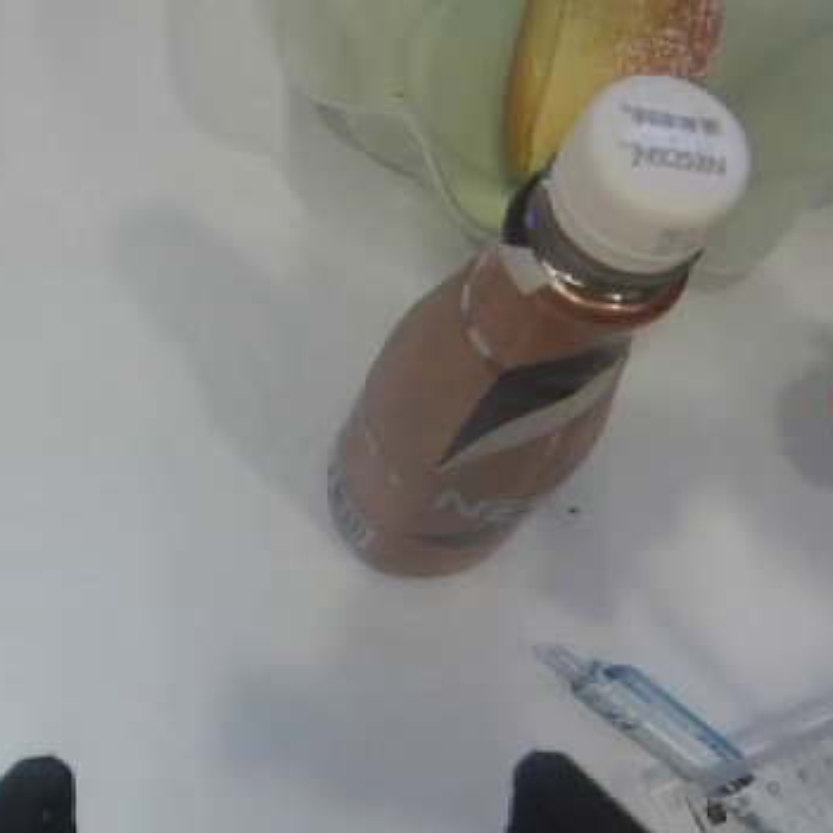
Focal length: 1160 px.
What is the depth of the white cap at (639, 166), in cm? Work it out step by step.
Physical size ≈ 3.0 cm
Edge pixels: (578, 119), (713, 224)
Apparent size = √((713 - 578)² + (224 - 119)²) = 171 px
Depth = focal length · physical size / apparent size = 1160 · 3.0 / 171 = 20.4 cm
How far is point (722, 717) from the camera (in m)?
0.348
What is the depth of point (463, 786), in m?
0.327
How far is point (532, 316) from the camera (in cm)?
23.3
